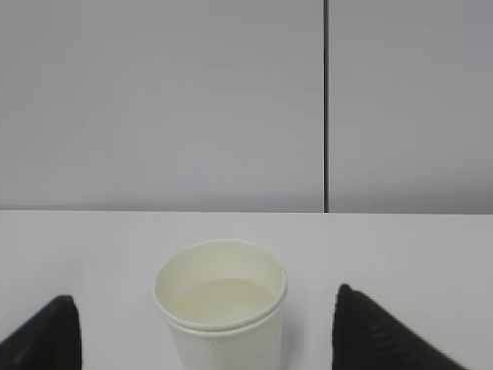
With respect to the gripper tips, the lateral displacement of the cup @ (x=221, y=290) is one centimetre to the right.
